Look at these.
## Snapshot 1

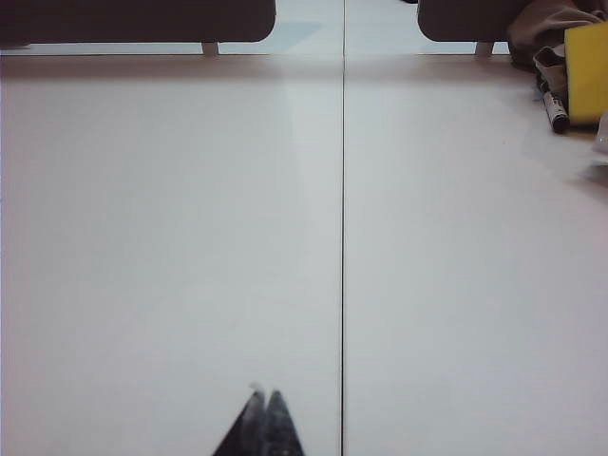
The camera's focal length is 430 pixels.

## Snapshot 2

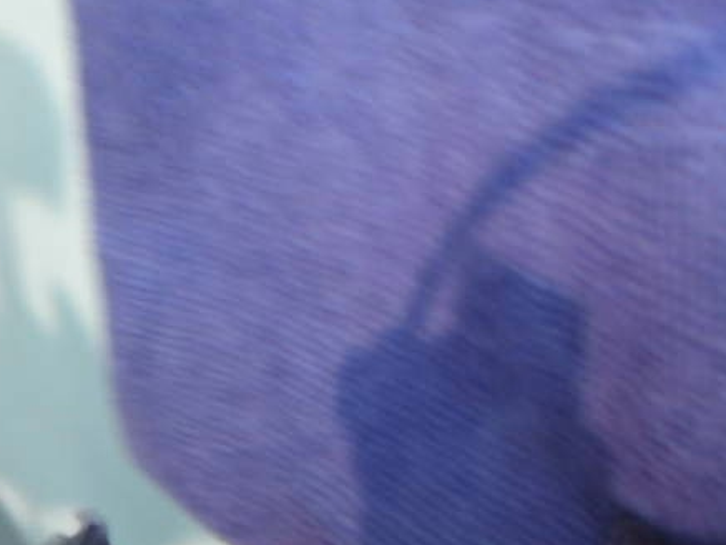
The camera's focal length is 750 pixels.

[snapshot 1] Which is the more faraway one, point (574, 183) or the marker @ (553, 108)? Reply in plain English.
Looking at point (574, 183) and the marker @ (553, 108), the one further back is the marker @ (553, 108).
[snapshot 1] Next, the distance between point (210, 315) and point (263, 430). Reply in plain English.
The real-world distance between point (210, 315) and point (263, 430) is approximately 3.1 inches.
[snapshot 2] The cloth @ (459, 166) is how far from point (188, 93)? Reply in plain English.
Straight-line distance, point (188, 93) to the cloth @ (459, 166): 3.0 inches.
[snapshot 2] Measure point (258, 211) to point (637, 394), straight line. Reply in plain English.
Straight-line distance, point (258, 211) to point (637, 394): 3.4 inches.
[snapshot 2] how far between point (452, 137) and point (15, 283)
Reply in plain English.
Going straight from point (452, 137) to point (15, 283) covers 7.3 inches.
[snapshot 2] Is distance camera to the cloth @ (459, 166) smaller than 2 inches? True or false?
False
